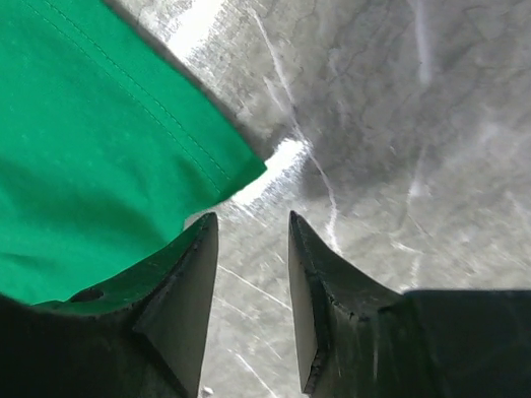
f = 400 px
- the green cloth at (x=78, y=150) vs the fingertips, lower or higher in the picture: Higher.
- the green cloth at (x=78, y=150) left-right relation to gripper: Left.
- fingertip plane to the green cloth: 3 centimeters.
